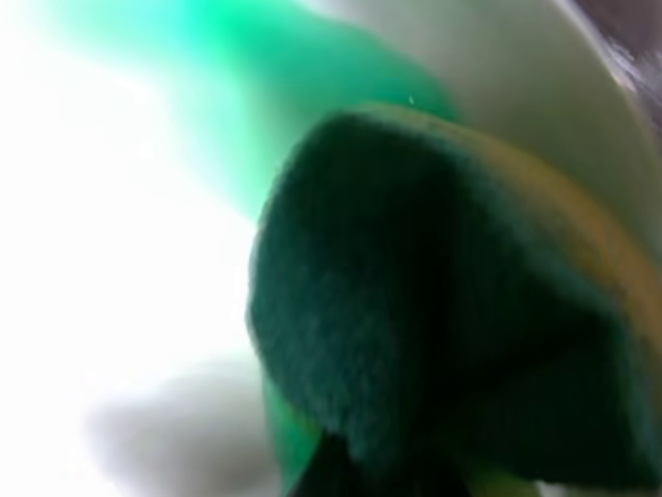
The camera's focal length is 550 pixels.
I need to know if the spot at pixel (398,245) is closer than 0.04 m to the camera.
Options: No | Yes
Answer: No
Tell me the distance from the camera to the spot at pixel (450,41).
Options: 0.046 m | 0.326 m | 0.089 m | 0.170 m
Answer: 0.089 m
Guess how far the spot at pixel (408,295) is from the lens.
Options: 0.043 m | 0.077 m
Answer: 0.077 m
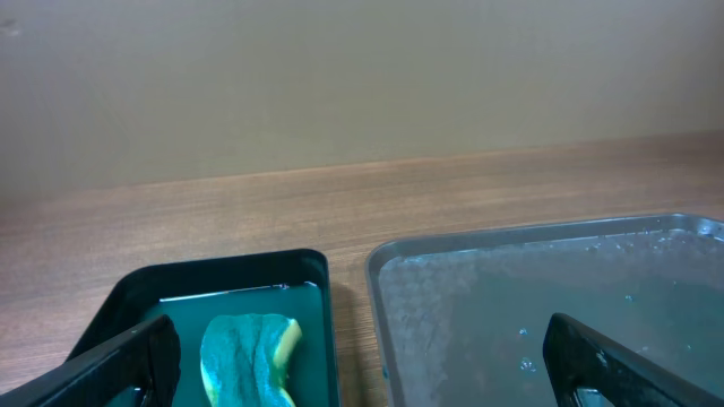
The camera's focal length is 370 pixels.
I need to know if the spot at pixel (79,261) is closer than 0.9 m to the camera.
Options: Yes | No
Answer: Yes
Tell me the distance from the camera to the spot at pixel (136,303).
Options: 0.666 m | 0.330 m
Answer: 0.330 m
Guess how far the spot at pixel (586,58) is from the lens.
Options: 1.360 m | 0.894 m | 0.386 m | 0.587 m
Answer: 0.587 m
